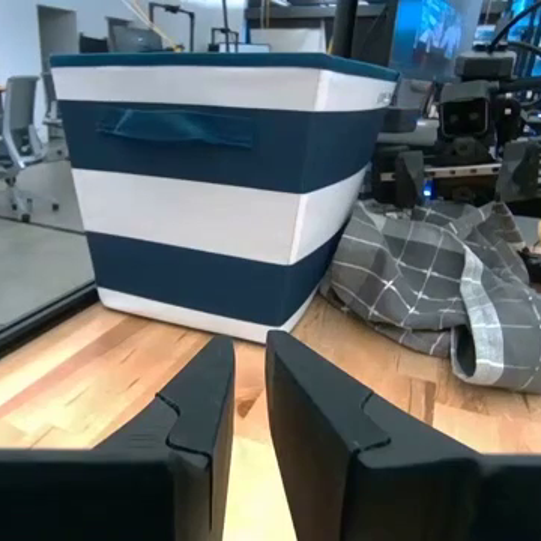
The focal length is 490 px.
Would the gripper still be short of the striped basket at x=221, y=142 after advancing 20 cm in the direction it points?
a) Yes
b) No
a)

